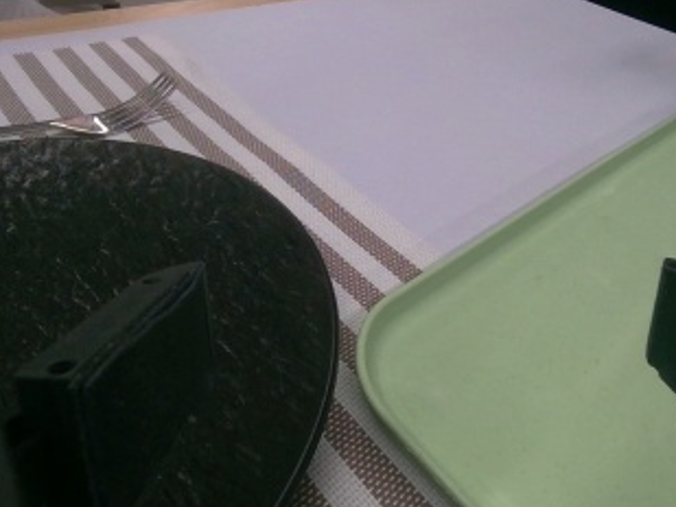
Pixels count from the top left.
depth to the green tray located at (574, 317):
0.190 m
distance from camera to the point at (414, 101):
0.328 m
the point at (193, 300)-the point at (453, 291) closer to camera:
The point at (193, 300)
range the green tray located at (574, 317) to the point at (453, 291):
0.052 m
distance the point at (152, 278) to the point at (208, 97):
0.248 m
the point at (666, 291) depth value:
0.079 m
